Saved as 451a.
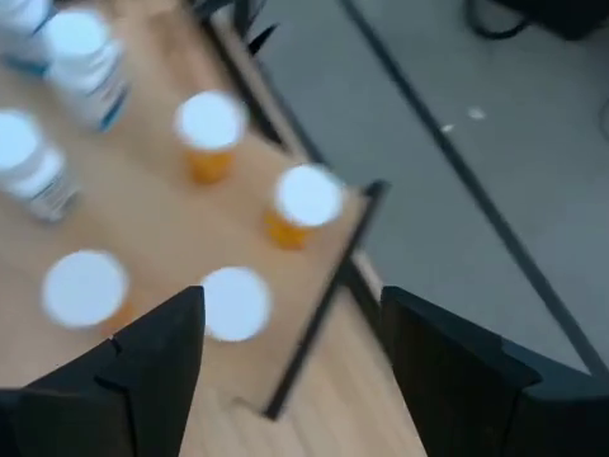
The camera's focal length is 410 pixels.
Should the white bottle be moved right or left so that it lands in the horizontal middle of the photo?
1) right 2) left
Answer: 1
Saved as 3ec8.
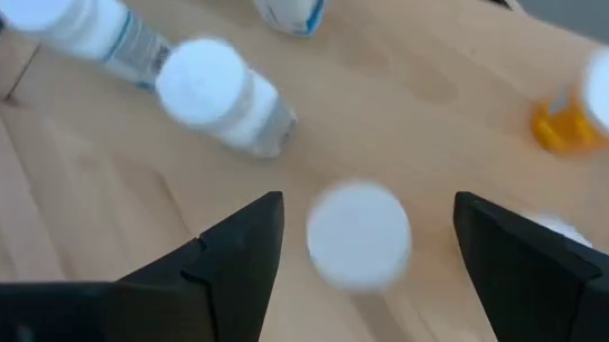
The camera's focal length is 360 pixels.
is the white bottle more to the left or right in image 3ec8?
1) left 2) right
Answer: 1
